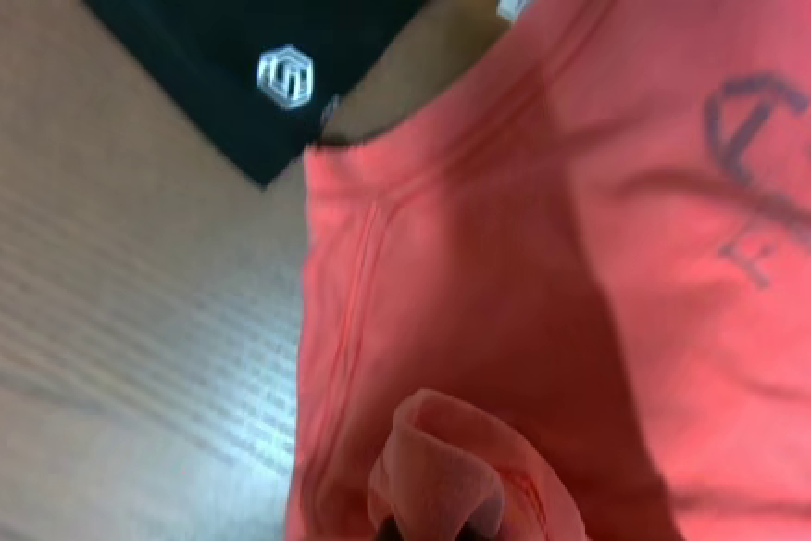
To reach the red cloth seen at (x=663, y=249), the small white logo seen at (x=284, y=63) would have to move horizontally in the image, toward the right.
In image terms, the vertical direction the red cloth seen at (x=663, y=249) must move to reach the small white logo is up.
